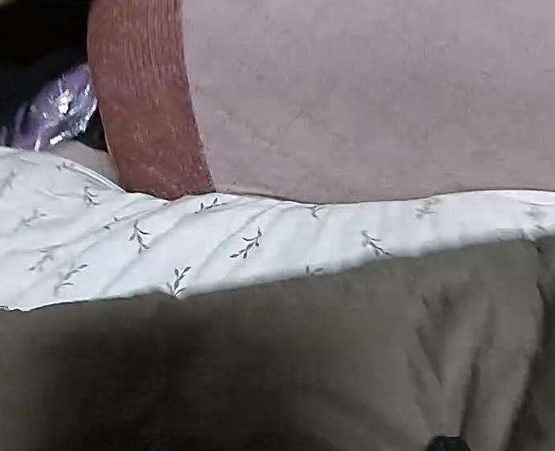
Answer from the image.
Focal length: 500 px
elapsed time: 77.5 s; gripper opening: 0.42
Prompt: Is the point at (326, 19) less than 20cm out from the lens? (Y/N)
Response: N

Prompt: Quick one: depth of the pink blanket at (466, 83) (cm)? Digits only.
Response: 29.0

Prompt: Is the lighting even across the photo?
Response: No, the upper right is brighter, while the lower left and upper left corner are dark.

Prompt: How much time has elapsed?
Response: 77.5 s

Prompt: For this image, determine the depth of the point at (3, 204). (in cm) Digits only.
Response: 35.3

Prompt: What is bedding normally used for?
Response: It is used to keep a person warm and comfortable while sleeping.

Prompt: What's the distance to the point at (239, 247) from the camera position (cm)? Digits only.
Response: 31.3

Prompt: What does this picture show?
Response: It shows several layers of fabric close up: a pinkish one with a reddish-brown band, a white one with a leafy sprig print, and a dark olive-brown one in front, with something shiny and purple at the left.

